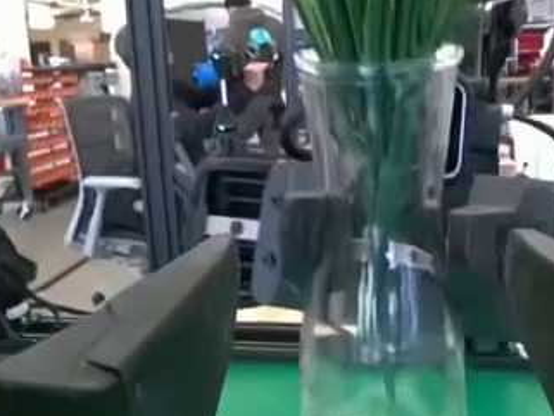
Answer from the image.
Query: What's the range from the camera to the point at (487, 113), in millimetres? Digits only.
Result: 226
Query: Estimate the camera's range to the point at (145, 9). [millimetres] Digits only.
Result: 612
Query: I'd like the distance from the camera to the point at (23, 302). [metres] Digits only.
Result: 0.785
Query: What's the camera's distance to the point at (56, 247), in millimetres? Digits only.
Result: 3995
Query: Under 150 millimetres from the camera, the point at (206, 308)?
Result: Yes.
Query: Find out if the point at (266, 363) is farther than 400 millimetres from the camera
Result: Yes.
